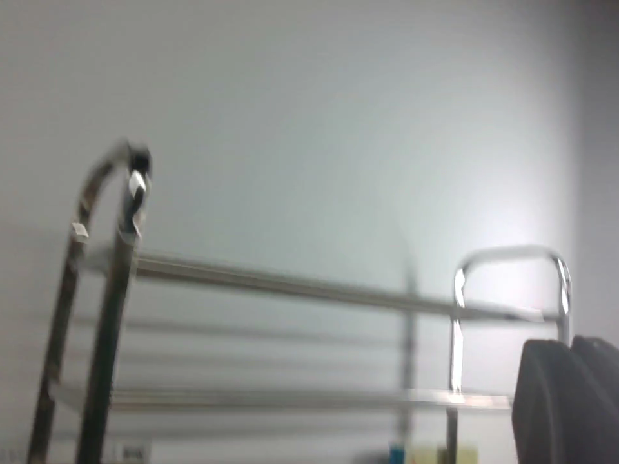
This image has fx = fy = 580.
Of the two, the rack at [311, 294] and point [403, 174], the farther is point [403, 174].
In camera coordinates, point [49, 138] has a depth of 76.7 cm.
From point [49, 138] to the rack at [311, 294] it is 38.9 cm.
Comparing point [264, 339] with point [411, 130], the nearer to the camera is point [264, 339].
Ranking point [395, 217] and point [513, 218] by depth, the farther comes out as point [513, 218].
